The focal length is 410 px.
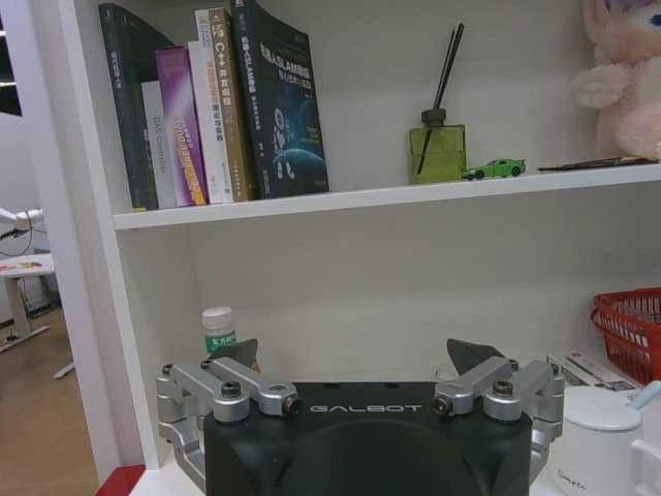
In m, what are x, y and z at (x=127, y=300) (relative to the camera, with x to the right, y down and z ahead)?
(-0.253, 0.056, 0.502)

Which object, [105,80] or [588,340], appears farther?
[588,340]

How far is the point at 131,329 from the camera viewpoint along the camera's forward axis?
19.99 inches

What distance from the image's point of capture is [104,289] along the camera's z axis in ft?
2.332

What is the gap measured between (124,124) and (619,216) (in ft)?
2.631

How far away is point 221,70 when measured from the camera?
0.495 metres

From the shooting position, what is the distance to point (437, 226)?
71.9 centimetres

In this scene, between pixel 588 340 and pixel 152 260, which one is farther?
pixel 588 340

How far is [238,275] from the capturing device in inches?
29.07

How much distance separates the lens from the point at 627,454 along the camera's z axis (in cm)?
40.0

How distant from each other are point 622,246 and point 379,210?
448 millimetres

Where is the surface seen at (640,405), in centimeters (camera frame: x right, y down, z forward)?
(28.1, 13.8, 37.0)

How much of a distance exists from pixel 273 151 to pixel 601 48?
0.523 meters

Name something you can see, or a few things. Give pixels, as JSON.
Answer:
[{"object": "green toy car", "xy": [495, 168]}]

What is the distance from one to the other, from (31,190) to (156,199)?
4065mm

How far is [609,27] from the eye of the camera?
60.2 cm

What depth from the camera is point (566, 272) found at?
28.79 inches

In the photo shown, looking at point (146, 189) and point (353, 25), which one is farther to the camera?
point (353, 25)
